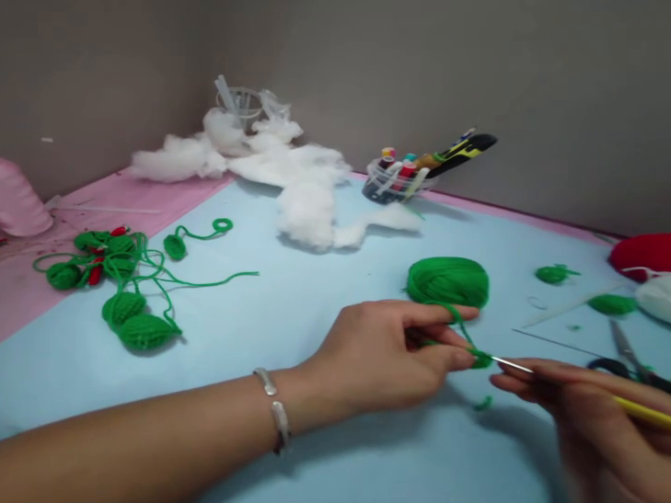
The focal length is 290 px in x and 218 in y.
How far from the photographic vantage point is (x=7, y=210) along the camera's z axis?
0.658ft

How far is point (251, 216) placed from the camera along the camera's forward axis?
379mm

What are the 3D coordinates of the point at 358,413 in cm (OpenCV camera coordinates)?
(0.8, 11.5, 18.4)

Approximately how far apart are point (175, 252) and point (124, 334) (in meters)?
0.13

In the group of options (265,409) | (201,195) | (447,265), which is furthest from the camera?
(201,195)

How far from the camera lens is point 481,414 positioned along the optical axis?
0.958ft

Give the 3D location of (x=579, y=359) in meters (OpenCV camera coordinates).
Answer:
(0.203, 0.124, 0.368)

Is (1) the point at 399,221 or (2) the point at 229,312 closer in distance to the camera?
(2) the point at 229,312

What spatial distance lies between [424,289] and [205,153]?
35.5cm

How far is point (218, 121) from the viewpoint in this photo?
384mm

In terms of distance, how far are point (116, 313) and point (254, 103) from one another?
51.0cm

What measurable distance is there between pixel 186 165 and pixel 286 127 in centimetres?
19.8

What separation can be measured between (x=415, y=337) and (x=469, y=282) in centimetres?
10.2

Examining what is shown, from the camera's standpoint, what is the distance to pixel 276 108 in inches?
17.27

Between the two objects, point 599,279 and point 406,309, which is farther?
point 599,279

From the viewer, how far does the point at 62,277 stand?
20.3 centimetres

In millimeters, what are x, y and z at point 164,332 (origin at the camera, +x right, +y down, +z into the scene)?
(-133, 88, 211)

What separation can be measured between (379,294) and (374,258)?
66 millimetres

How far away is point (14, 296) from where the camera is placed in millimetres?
192

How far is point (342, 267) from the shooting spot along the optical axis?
0.36m

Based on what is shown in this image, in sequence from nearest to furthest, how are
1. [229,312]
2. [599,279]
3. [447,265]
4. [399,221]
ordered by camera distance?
[229,312] < [447,265] < [399,221] < [599,279]

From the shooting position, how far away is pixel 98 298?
0.22 metres
